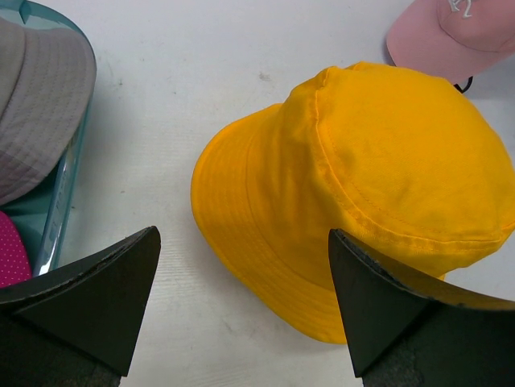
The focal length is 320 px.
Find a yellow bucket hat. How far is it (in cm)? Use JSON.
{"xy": [374, 151], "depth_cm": 16.4}
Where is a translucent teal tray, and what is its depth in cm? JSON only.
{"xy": [40, 213], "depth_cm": 31.7}
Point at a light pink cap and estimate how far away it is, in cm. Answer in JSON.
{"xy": [451, 39], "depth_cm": 46.4}
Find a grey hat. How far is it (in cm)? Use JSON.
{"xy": [47, 64], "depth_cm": 25.0}
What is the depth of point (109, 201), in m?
0.342
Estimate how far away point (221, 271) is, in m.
0.345
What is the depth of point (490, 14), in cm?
41.1
